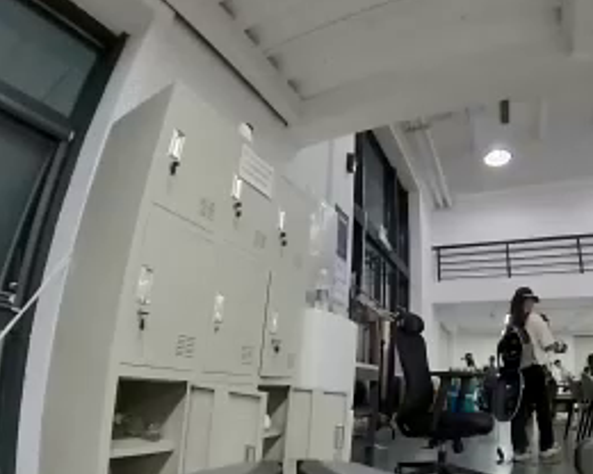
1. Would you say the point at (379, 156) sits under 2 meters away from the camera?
no
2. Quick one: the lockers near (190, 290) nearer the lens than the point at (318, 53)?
yes
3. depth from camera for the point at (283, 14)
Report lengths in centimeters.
roughly 194.9 centimeters
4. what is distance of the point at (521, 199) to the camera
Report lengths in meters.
roughly 6.406 meters
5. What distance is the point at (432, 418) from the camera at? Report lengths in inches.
roughly 70.2 inches
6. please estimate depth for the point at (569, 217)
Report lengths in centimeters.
roughly 578.8 centimeters
